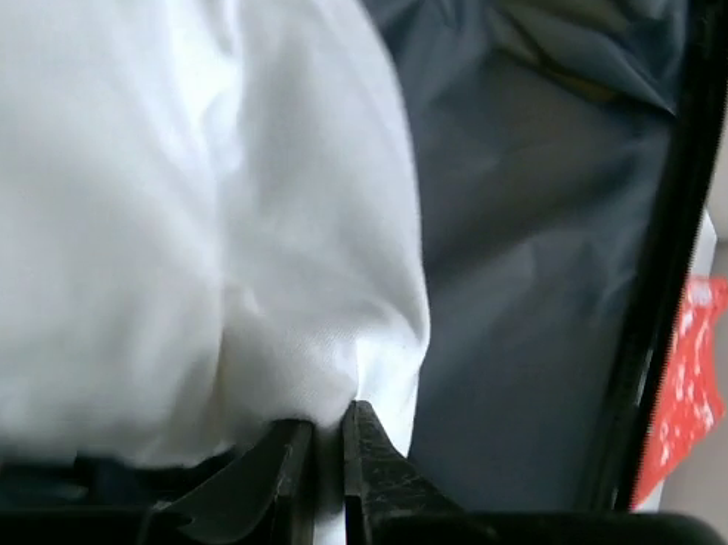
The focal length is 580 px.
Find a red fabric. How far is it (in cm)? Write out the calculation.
Position in the image: (691, 408)
Opposite edges: (676, 467), (722, 277)
Span in pixels = √((722 − 676)² + (467 − 277)²) = 195 px
Actual span ≈ 23.6 cm
Depth = focal length × actual span / span in pixels = 580 × 23.6 / 195 = 70.2 cm
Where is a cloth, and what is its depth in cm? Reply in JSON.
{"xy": [98, 297], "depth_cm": 11.0}
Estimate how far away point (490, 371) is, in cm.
29.2
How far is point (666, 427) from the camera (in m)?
0.632
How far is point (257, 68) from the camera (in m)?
0.164
